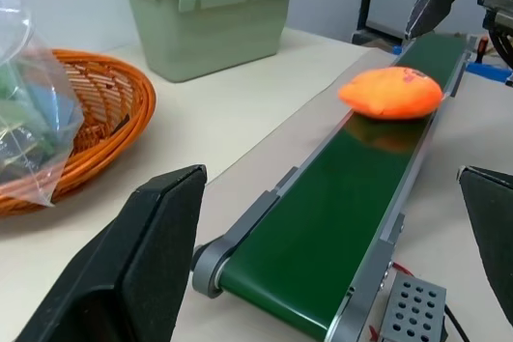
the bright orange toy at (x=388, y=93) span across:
5.7 cm.
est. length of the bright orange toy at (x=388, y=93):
10.5 cm.
